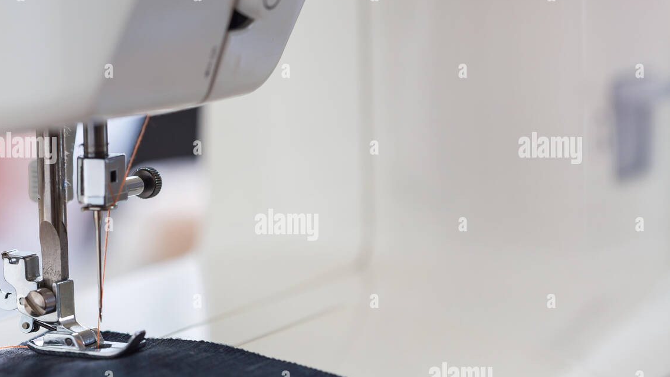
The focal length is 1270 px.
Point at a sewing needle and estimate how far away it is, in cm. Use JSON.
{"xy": [99, 261], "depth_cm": 37.4}
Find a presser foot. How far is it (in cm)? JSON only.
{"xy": [80, 347], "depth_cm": 37.6}
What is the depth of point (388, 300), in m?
0.48
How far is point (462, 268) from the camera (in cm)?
48.9
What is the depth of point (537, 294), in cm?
46.6
